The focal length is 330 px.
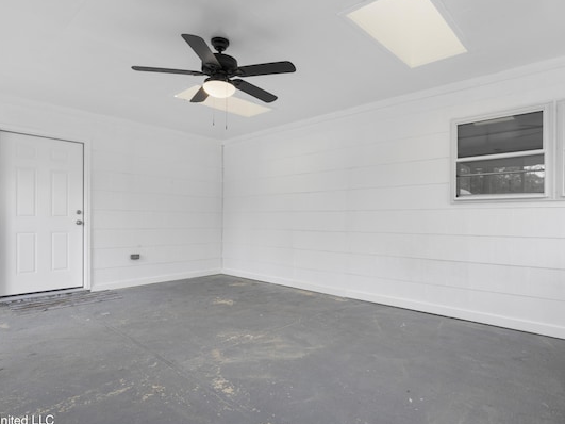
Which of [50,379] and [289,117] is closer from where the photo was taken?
[50,379]

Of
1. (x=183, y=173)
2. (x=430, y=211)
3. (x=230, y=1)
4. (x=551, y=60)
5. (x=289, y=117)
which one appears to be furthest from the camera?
(x=183, y=173)

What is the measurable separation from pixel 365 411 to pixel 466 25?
2871 mm

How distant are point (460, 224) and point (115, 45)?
3.82 meters

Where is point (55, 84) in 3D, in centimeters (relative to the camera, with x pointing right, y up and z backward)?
(-255, 144, -395)

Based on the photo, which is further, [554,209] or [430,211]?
[430,211]

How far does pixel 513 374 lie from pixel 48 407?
3048 mm

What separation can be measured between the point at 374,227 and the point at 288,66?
2.47 meters

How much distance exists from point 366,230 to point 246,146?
9.32 feet

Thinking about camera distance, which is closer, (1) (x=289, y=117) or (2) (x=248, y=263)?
(1) (x=289, y=117)

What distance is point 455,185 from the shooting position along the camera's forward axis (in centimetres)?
362

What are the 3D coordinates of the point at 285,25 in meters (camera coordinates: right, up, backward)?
(0.03, 1.47, -2.65)

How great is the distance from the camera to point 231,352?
2.78 m

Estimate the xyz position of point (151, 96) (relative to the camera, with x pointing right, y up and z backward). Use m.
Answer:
(-1.62, 1.44, -4.28)

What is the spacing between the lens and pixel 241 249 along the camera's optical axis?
20.3 feet

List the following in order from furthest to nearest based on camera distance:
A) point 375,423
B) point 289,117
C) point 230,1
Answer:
point 289,117 > point 230,1 > point 375,423

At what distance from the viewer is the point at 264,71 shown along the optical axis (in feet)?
8.81

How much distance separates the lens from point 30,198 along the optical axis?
15.0 ft

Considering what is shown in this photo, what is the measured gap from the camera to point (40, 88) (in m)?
4.10

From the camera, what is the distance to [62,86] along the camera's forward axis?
4.00 metres

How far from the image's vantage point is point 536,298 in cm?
311

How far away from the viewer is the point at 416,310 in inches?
152

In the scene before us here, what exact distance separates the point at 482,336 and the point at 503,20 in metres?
2.71
